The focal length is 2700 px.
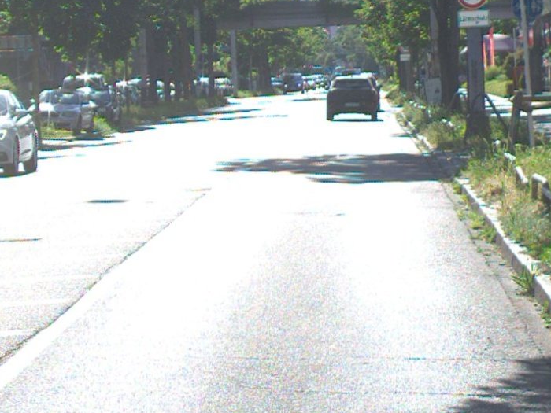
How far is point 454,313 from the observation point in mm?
17185

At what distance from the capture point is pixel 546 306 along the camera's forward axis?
17823 millimetres

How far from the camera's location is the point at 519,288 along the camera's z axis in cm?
1899

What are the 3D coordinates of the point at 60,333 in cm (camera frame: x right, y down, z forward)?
(-127, 75, 1598)

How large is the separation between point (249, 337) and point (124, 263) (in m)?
5.83

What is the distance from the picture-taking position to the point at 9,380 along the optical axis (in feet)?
44.8

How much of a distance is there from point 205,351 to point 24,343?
3.65 ft

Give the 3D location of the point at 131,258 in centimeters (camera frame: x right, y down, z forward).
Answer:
(-118, 43, 2224)

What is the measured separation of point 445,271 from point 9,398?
800cm

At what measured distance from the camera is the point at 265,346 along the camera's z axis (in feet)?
50.3

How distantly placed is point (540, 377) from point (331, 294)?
4746 millimetres

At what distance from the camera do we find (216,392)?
1326 cm

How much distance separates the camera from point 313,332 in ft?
52.6

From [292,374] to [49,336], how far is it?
227cm

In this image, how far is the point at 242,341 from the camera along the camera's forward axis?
50.8 feet

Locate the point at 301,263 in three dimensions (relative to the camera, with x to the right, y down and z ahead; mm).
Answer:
(209, 444, 21320)

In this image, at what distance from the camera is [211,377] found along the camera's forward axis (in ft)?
45.4
